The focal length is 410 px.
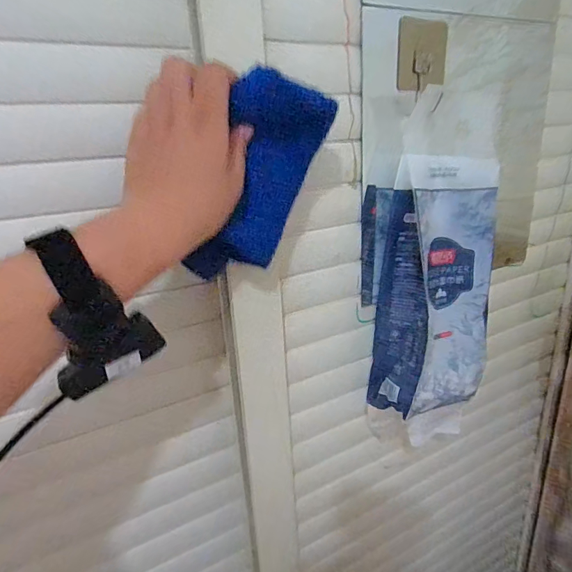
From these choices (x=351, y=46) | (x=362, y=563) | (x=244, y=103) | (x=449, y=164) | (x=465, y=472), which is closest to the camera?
(x=244, y=103)

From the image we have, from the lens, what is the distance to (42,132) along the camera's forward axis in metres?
0.404

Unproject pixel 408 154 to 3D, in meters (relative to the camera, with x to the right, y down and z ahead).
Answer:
(0.127, -0.137, 0.425)

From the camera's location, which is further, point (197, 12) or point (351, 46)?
point (351, 46)

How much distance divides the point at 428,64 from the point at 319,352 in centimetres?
32.7

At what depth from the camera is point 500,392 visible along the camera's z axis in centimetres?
68.9

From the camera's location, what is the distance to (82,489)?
0.416 metres

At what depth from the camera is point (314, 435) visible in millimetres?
494

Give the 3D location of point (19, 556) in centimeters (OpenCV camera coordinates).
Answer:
(-26.2, 26.6, 40.3)

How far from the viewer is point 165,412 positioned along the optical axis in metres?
0.444

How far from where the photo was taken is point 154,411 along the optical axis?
434 millimetres

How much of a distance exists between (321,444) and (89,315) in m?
0.349

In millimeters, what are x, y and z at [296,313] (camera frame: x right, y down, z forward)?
(11, 29, 435)

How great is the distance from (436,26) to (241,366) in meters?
0.392

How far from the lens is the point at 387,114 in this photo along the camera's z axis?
18.58 inches

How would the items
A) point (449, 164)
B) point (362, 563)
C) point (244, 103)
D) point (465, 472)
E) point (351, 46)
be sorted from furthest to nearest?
point (465, 472) → point (362, 563) → point (449, 164) → point (351, 46) → point (244, 103)

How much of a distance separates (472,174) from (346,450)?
0.364 metres

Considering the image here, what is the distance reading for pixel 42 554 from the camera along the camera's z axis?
1.373 feet

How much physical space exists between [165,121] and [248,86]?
0.228 feet

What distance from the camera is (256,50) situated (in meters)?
0.333

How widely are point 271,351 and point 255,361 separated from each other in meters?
0.020

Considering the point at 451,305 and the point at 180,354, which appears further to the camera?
the point at 451,305

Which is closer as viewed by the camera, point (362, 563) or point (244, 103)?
point (244, 103)
